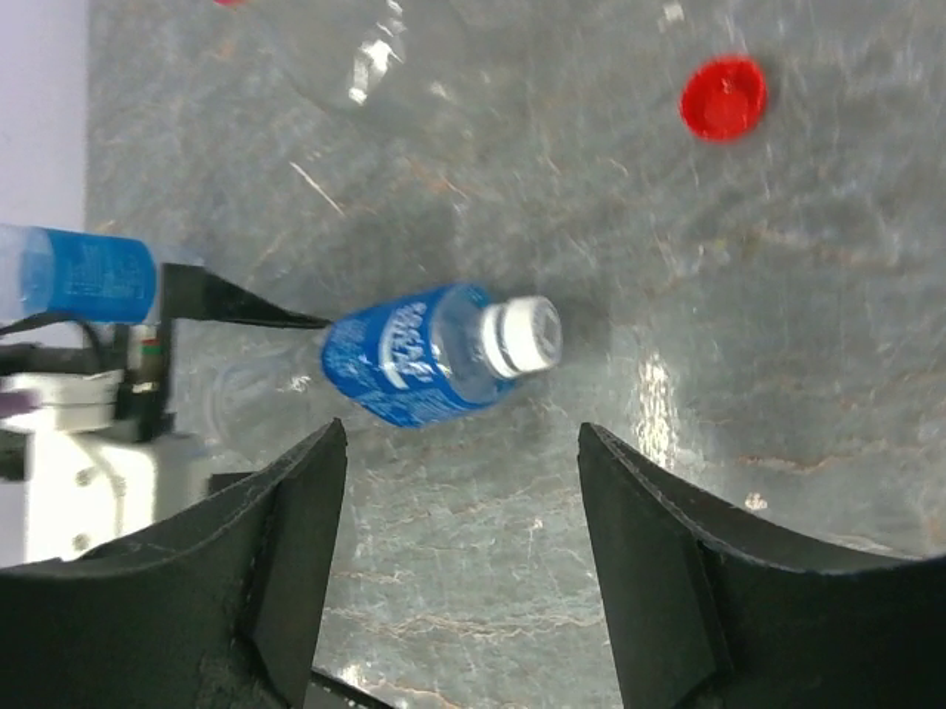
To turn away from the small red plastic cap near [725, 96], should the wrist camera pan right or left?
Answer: Left
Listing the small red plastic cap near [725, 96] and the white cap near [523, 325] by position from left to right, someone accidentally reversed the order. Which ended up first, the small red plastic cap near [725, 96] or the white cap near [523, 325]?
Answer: The small red plastic cap
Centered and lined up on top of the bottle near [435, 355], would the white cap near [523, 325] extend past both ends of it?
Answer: No
